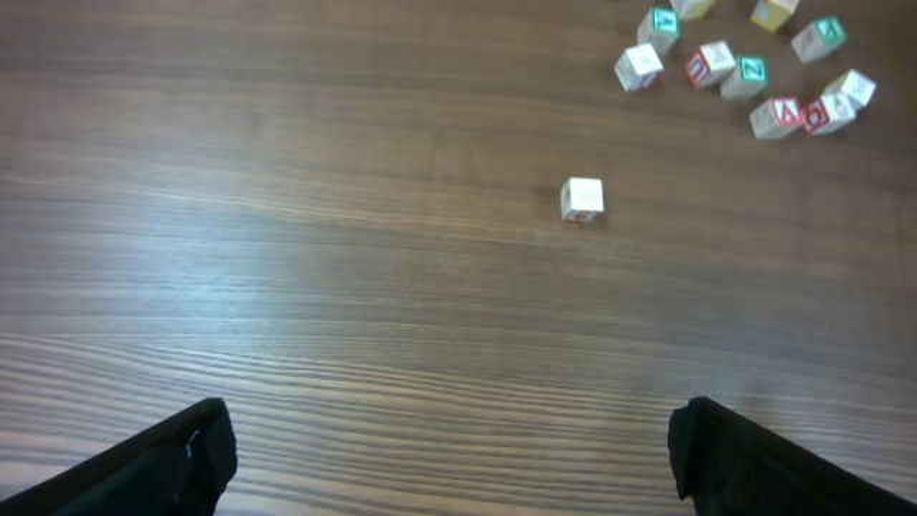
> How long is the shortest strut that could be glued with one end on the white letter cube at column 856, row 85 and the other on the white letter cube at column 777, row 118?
51 millimeters
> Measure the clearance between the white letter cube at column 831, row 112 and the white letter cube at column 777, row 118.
25 millimeters
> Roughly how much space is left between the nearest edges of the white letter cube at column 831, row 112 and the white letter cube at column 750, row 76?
56 millimeters
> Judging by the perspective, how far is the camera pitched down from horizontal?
74 degrees
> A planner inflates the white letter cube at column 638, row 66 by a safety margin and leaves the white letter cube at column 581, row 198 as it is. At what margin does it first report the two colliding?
125 millimeters
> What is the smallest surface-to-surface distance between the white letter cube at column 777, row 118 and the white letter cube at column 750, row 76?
14 millimeters
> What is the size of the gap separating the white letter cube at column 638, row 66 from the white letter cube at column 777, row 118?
110 millimeters
